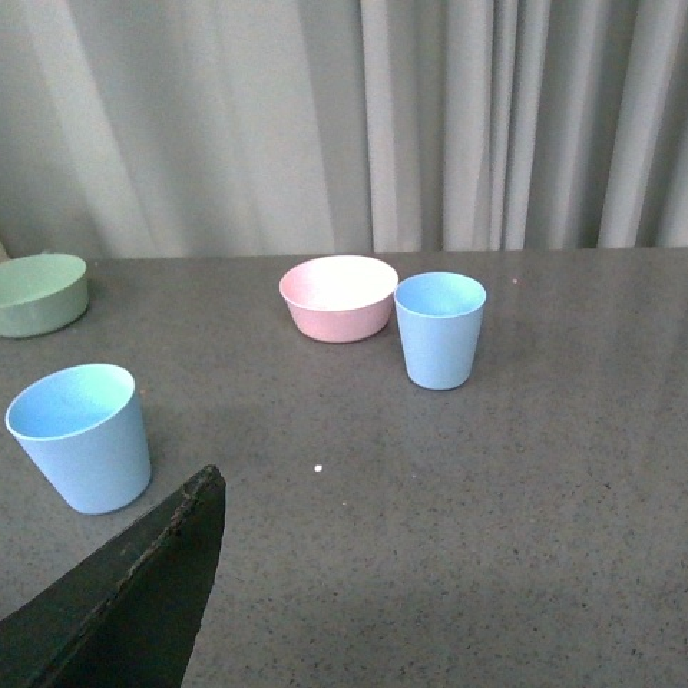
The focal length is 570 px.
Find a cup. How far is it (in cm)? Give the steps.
Location: (75, 419)
Endpoints: (62, 369), (98, 514)
Size in the image = sqrt((98 - 62)**2 + (514 - 369)**2) = 149 px
True size ~ 10.2 cm
Depth = focal length * true size / size in the image = 570 * 10.2 / 149 = 39.0 cm
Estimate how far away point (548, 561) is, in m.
0.351
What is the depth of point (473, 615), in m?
0.322
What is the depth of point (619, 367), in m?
0.521
